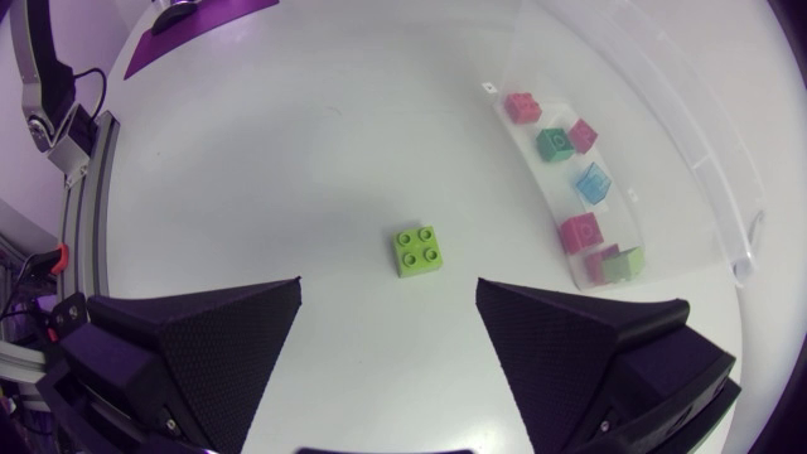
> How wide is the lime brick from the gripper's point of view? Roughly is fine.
3 centimeters
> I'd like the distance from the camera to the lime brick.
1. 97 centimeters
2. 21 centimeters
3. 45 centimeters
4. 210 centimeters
2. 21 centimeters
